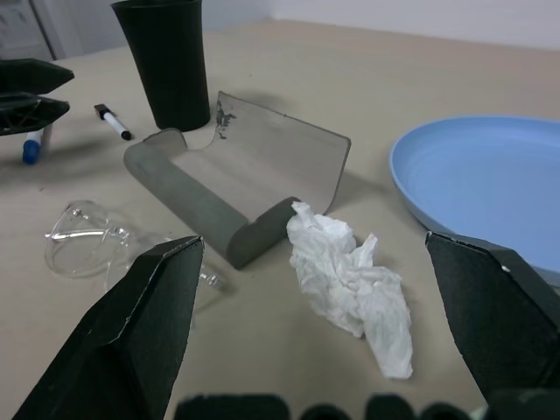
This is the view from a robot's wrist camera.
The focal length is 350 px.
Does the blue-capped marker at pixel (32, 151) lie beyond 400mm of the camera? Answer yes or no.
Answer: no
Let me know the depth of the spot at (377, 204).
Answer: Looks like 232mm.
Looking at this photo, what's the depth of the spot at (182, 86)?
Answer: It's about 320mm away.
